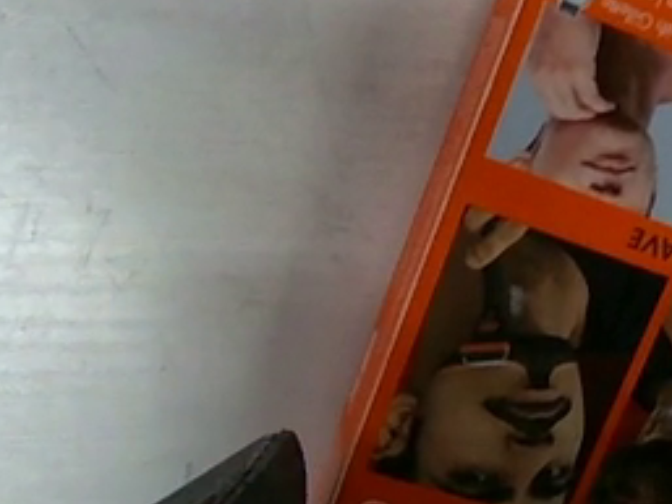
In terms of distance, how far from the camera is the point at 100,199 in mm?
156

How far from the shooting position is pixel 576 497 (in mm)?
142

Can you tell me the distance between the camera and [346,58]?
15.2 cm

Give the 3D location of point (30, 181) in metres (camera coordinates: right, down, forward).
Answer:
(-0.042, -0.009, 0.155)

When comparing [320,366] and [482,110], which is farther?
[320,366]

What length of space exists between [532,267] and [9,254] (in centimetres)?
7.5

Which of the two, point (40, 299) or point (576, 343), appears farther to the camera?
point (40, 299)

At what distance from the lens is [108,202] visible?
0.156 metres

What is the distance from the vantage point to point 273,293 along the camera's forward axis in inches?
6.29

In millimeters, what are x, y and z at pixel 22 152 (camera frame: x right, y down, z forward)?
(-43, -13, 154)

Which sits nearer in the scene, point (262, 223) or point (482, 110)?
point (482, 110)

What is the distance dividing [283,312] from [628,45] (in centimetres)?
6.6

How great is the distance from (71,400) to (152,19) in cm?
5.8

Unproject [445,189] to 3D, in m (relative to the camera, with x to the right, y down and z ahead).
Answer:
(0.014, -0.008, 0.133)

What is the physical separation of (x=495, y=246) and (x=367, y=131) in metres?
0.031

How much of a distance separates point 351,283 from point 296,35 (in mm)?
37

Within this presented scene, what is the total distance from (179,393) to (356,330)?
0.029 meters

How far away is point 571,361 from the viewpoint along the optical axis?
0.449 ft

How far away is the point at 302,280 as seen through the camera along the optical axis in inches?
6.27

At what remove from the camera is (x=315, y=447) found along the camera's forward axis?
0.166 m

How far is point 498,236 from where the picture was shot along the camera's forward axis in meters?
0.133
